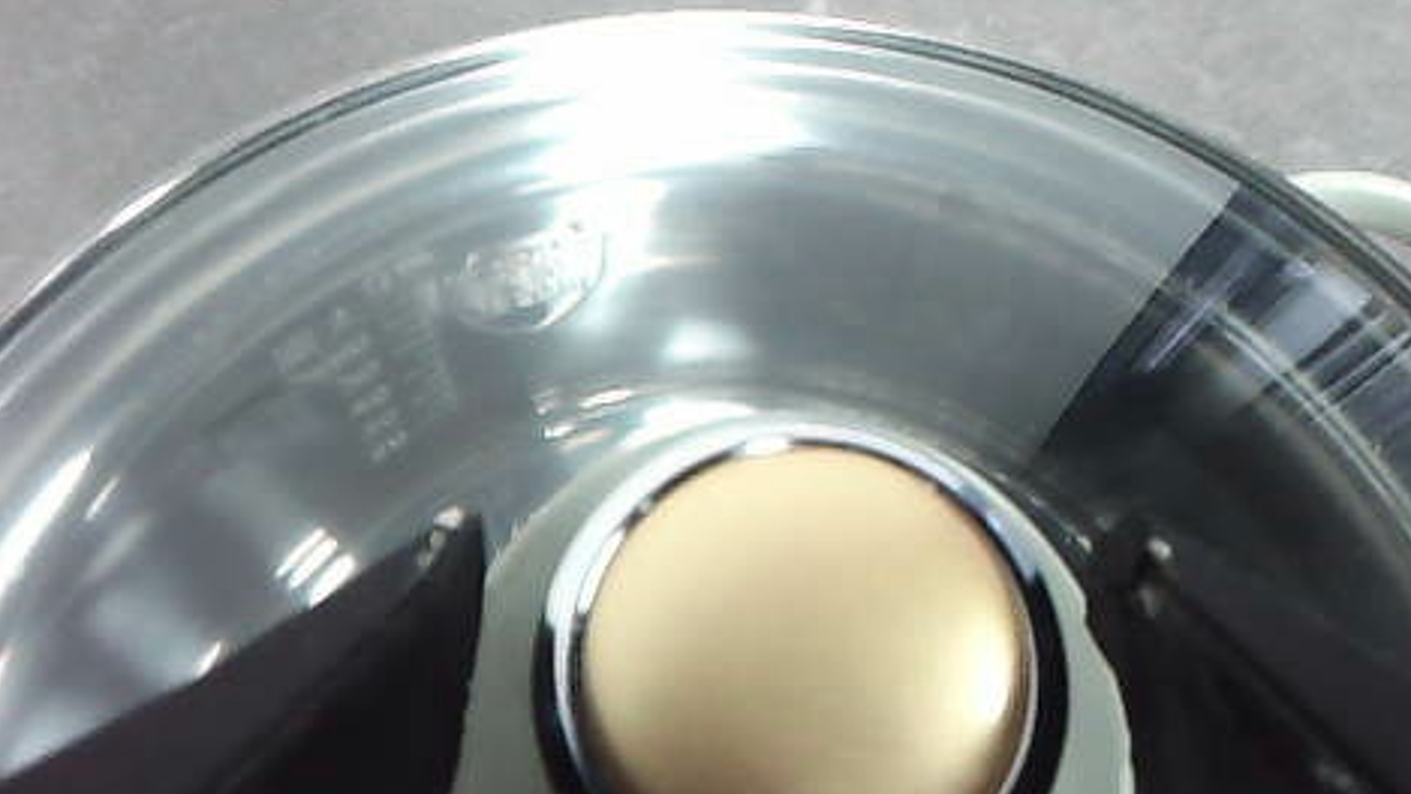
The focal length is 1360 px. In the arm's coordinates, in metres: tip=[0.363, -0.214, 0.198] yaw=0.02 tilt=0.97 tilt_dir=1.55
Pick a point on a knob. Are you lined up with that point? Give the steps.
Knob: pixel (801, 678)
Spot straight below the gripper: (792, 555)
Offset right in the image ≈ 0.001 m
Offset up in the image ≈ -0.015 m
Image right, in the arm's axes = (cos(yaw), sin(yaw)) = (cos(0.02), sin(0.02)) = (1.000, 0.020)
Image up, in the arm's axes = (-sin(yaw), cos(yaw)) = (-0.020, 1.000)
Move = offset right × image right + offset up × image up = 0.001 × (1.000, 0.020) + (-0.015) × (-0.020, 1.000) = (0.001, -0.015) m
New position = tip + move = (0.363, -0.214) + (0.001, -0.015) = (0.364, -0.229) m
Length of the move = √(0.001² + (-0.015)²) = 0.015 m
Lined up (within 0.02 m)? 0.015 < 0.02, so yes
